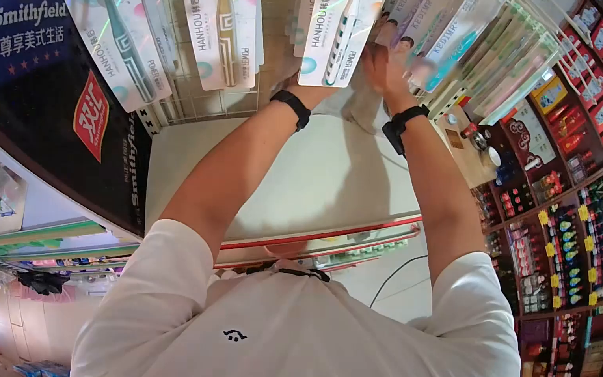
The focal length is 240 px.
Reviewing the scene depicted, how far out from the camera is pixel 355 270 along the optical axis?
1.501 m

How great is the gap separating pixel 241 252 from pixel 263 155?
0.397 metres

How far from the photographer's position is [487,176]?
144.7 centimetres

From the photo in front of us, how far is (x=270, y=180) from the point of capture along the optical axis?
1.594 ft

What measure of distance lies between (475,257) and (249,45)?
36.1 centimetres

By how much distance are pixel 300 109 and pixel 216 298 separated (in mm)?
293

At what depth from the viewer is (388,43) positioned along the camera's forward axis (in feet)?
1.116

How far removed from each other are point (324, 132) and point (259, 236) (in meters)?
0.277

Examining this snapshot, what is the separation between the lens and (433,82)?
28.9cm

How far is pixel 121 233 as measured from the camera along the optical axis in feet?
1.437

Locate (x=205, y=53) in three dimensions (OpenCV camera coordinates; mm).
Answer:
(-103, -149, 220)

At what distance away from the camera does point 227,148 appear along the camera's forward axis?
298mm

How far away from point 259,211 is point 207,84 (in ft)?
0.880

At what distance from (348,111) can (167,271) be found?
20.72 inches

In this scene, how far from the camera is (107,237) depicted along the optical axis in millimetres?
404

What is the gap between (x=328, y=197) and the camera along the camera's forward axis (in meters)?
0.493

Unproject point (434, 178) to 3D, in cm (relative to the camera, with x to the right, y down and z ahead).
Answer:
(19.6, -1.5, 31.8)

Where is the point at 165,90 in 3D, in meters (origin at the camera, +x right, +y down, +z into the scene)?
(-0.165, -0.121, 0.245)
